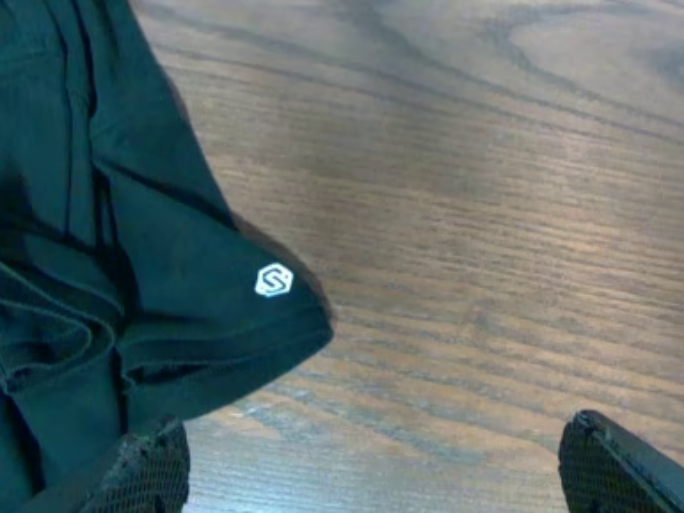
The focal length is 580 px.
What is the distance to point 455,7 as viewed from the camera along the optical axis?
1.155 feet

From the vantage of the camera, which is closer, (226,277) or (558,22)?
(226,277)

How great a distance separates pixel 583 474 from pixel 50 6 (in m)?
0.348

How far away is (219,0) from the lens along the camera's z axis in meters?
0.348

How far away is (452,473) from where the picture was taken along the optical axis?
290mm

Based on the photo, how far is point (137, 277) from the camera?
0.976 ft

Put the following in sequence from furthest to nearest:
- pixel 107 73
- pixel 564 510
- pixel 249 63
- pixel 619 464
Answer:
pixel 249 63, pixel 107 73, pixel 564 510, pixel 619 464

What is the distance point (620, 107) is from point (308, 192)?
19.8 centimetres

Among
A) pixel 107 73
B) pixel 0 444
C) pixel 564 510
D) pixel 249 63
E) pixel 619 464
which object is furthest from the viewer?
pixel 249 63

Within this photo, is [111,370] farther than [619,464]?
Yes

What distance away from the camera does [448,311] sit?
0.308 m

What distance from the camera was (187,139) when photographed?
0.319 metres

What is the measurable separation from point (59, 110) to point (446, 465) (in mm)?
267

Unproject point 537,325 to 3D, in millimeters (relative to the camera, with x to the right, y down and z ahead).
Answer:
(106, 37, 308)

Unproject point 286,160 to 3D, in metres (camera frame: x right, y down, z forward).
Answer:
(-0.030, -0.054, 0.325)

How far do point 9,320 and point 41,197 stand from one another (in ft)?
0.205

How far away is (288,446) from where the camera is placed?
291 millimetres

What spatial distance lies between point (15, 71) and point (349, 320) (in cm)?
21.5

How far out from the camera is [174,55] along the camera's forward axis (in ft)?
1.109

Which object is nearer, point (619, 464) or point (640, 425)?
point (619, 464)

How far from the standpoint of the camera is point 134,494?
0.077 m

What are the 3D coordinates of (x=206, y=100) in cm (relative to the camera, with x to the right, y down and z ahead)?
(-7.7, -9.0, 33.2)

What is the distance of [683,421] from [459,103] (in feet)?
0.705
